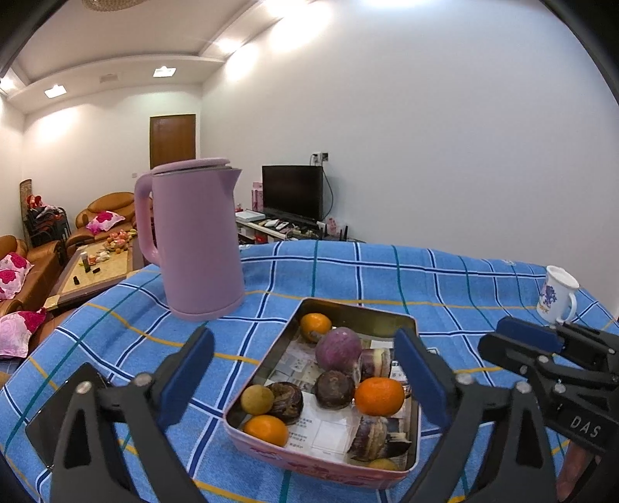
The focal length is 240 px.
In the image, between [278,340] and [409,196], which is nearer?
[278,340]

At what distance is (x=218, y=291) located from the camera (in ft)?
1.088

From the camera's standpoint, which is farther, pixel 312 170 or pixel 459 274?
pixel 312 170

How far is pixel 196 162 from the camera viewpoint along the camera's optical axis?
255 mm

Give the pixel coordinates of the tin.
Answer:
(350,313)

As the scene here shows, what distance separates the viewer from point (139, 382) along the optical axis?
6.5 cm

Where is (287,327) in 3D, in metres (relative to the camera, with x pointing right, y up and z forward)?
(-0.018, -0.071, 0.260)

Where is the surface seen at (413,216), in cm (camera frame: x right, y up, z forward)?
(72.1, 31.4, 140.1)

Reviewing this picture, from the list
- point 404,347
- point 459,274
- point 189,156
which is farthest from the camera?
point 189,156

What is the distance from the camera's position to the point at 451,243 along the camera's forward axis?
4.093 ft

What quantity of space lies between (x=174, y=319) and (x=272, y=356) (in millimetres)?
194

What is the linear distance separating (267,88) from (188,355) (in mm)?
2793

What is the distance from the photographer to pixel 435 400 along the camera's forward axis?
0.065 meters

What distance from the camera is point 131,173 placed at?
119.08 inches

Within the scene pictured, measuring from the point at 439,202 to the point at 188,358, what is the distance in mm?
1515

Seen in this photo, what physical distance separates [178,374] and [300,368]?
19.6cm

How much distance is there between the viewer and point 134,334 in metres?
0.268

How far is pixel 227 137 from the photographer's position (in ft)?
9.427
